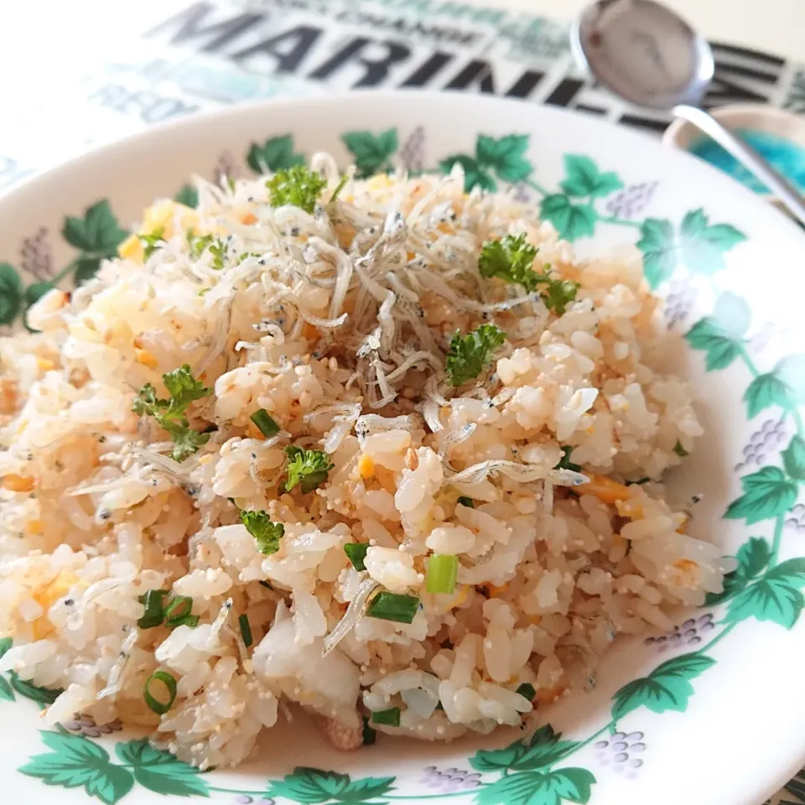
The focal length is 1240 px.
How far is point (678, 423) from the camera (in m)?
0.326
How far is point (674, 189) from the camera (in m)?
0.375
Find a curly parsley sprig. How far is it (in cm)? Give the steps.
Pixel: (523, 272)
Edge pixels: (484, 244), (571, 301)
Apparent span = √((571 − 484)² + (301 − 244)²) = 104 px
Real span ≈ 2.8 cm
Distance from the camera = focal length × real span ÷ apparent span = 1240 × 2.8 ÷ 104 = 33.4 cm
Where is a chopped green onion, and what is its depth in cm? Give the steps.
Pixel: (393, 607)
Edge pixels: (367, 606), (418, 608)
Apparent span = √((418 − 367)² + (608 − 606)²) = 51 px
Real span ≈ 1.1 cm
Distance from the camera = focal length × real span ÷ apparent span = 1240 × 1.1 ÷ 51 = 26.7 cm
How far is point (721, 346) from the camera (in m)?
0.342
